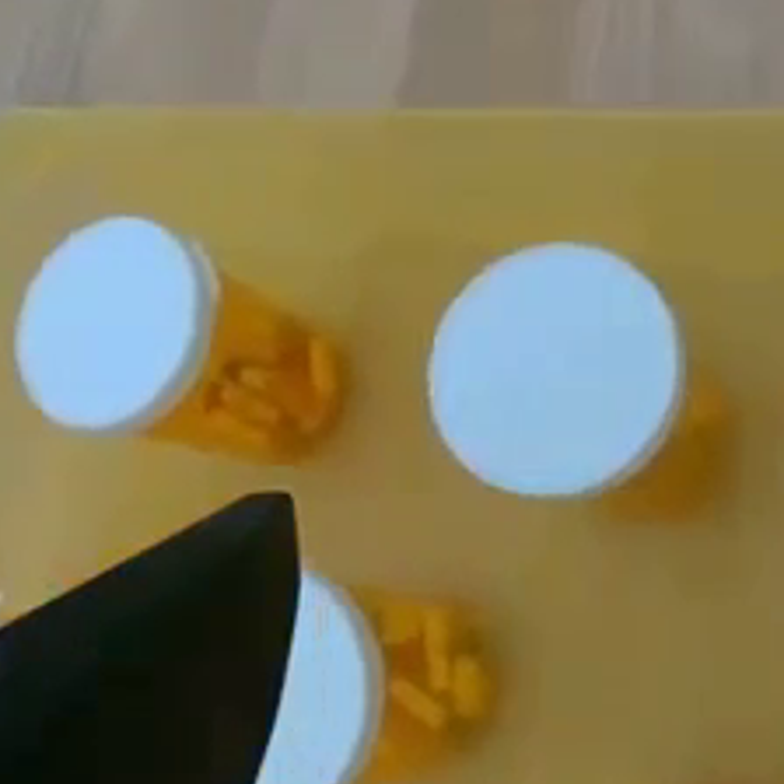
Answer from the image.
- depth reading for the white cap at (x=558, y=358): 8 inches
